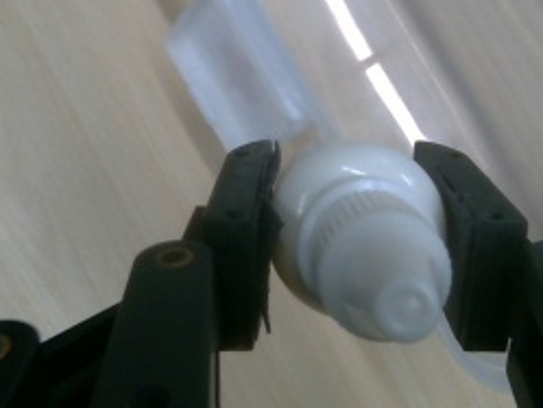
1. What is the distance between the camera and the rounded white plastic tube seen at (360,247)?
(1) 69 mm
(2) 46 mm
1
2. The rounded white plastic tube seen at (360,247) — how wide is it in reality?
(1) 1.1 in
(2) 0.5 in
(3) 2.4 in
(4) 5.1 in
1
